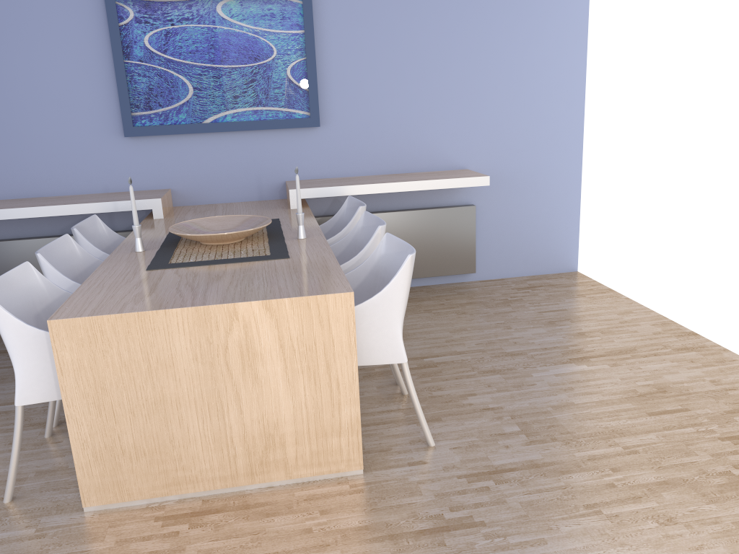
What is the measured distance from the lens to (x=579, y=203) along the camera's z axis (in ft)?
15.8

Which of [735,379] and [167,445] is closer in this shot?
[167,445]

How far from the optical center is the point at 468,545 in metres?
2.00

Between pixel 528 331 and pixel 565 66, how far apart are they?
6.60ft

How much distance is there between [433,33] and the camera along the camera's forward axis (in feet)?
14.1

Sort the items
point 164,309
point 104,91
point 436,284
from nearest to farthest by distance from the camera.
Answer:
point 164,309 → point 104,91 → point 436,284

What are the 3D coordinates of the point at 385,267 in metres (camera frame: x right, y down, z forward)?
(0.07, -0.04, 2.81)

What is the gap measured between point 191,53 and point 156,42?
0.21m

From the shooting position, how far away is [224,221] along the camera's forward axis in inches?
131

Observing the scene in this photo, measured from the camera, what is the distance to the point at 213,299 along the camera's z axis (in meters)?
2.20

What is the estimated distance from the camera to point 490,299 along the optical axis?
4385 mm

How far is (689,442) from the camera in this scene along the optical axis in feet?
8.26

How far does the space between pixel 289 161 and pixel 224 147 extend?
0.44m

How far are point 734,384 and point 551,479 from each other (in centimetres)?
126

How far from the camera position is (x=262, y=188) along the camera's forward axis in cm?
438

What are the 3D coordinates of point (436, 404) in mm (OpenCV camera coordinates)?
(305, 583, 2927)

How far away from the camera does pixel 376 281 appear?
2842 millimetres

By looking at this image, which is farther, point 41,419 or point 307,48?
point 307,48

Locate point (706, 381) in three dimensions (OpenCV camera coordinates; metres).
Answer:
(1.59, 0.49, 3.03)

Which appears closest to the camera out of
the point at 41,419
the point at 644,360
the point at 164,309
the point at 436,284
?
the point at 164,309

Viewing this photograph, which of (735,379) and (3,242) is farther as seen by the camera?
(3,242)

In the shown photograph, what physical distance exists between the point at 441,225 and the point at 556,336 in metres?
1.29

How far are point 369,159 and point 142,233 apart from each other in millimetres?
1691
